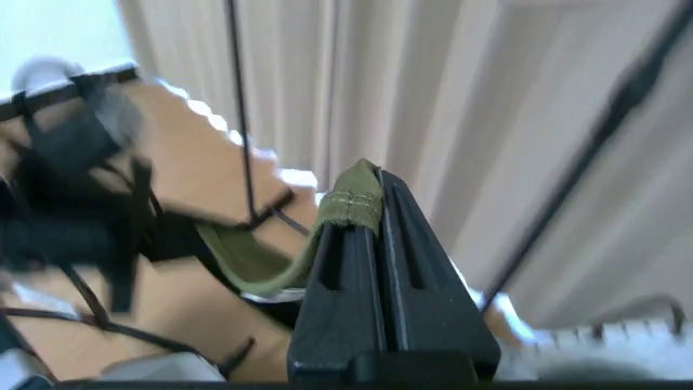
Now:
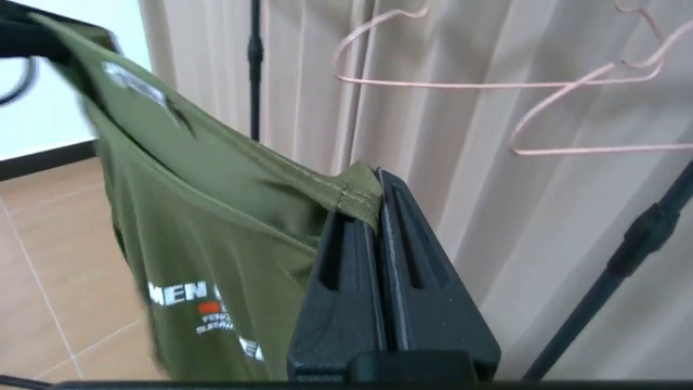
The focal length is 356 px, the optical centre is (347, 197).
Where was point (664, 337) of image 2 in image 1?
[638, 217]
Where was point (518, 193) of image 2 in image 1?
[505, 88]
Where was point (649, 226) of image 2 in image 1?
[633, 79]
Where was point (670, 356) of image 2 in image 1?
[643, 235]
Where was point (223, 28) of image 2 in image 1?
out of view
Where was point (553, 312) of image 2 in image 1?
[538, 206]
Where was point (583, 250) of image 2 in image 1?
[568, 141]
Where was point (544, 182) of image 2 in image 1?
[531, 73]
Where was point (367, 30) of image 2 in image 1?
out of view
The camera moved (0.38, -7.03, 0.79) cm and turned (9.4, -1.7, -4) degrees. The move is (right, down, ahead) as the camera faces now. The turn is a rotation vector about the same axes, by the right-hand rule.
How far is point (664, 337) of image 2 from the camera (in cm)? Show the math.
Match in image 1: (638, 217)
Lens distortion: small
Without the rotation = (638, 217) rotated by (-9.4, 1.7, 4) degrees = (660, 300)
Shift in y = 300 - 337 = -37 px
Pixels from centre = 300 - 197 = 103 px
Depth = (focal length × move down - pixels from centre × move ahead) / shift = (356 × (-7.03) - 103 × 0.79) / (-37) = (-2502.68 - 81.37) / (-37) = -2584.05 / (-37) = 69.8 cm
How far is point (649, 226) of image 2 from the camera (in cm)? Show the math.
Match in image 1: (633, 79)
Lens distortion: small
Without the rotation = (633, 79) rotated by (-9.4, 1.7, 4) degrees = (646, 159)
Shift in y = 159 - 226 = -67 px
Pixels from centre = 159 - 197 = -38 px
Depth = (focal length × move down - pixels from centre × move ahead) / shift = (356 × (-7.03) - (-38) × 0.79) / (-67) = (-2502.68 - (-30.02)) / (-67) = -2472.66 / (-67) = 36.9 cm
